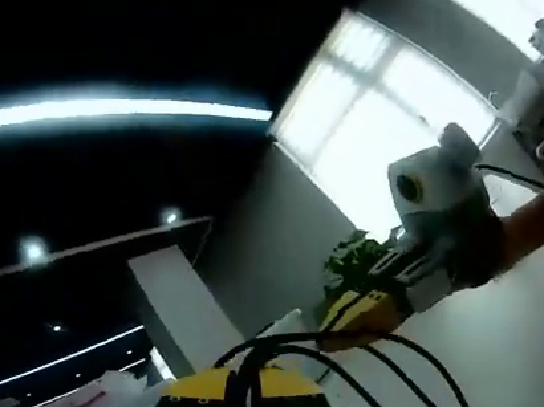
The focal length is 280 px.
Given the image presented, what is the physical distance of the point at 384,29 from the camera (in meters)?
2.136

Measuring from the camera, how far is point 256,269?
3.679 meters

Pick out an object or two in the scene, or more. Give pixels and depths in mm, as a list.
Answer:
- green plant (357, 255): 1040 mm

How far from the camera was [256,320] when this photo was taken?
12.537 feet

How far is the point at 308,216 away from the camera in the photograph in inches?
119.56

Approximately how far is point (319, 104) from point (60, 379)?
255.76 inches

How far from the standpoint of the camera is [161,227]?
310.8cm

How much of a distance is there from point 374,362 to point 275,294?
120.67 inches

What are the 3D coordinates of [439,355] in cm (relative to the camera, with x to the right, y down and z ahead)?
(28.7, 24.0, 35.1)

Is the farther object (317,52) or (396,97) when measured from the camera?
(317,52)

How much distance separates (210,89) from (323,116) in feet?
3.780

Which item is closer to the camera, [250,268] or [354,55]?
[354,55]

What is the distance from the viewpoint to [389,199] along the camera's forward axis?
8.012ft

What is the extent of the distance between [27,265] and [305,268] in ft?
9.908

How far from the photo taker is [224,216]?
3964 millimetres

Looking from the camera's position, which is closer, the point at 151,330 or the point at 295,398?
the point at 295,398

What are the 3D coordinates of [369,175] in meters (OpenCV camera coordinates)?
(0.928, -0.276, 2.543)

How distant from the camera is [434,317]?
516 mm
